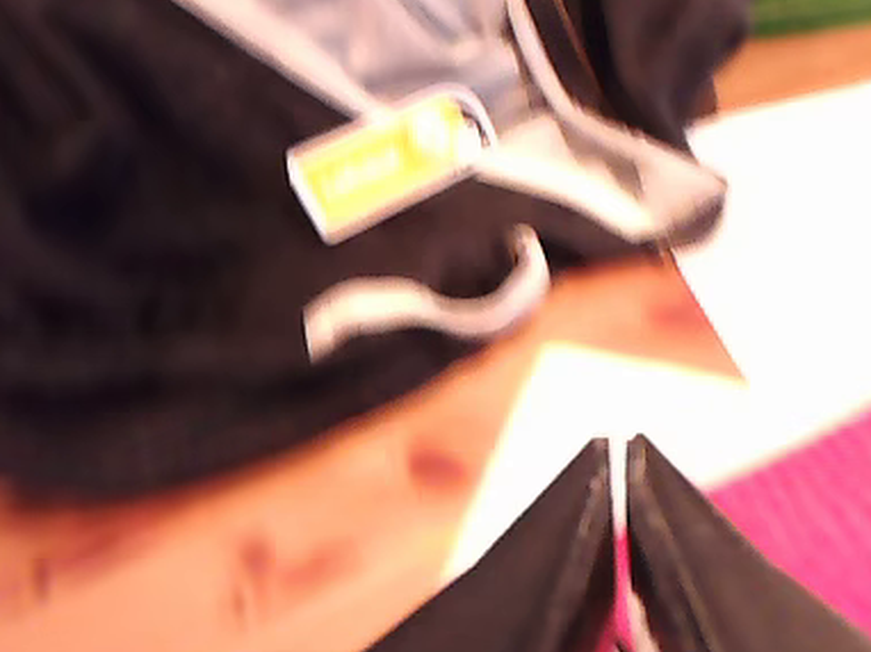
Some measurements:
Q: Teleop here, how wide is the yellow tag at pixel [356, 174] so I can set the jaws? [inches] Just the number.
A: 1.8
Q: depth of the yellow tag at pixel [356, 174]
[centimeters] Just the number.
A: 47.2
